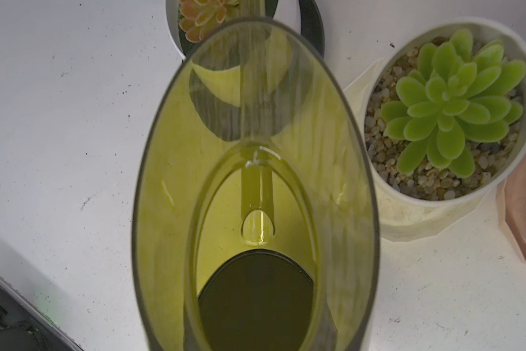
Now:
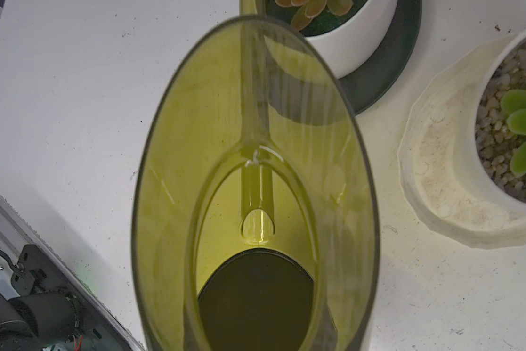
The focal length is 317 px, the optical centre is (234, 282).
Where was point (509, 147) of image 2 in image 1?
[397, 150]
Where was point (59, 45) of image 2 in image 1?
[2, 88]
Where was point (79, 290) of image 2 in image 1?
[42, 322]
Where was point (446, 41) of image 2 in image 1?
[350, 60]
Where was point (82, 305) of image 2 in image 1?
[45, 336]
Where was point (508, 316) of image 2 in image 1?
[436, 301]
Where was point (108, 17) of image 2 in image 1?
[47, 59]
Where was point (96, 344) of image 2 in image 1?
out of view
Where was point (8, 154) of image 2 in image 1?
out of view
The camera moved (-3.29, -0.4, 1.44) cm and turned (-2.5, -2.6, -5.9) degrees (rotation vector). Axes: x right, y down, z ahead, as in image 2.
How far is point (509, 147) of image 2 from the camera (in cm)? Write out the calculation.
Same point in image 1: (397, 150)
Lens distortion: small, but non-square pixels can throw off triangulation
Depth ≈ 16.9 cm
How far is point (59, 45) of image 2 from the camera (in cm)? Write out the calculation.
Same point in image 1: (2, 88)
Lens distortion: small, but non-square pixels can throw off triangulation
Depth ≈ 35.7 cm
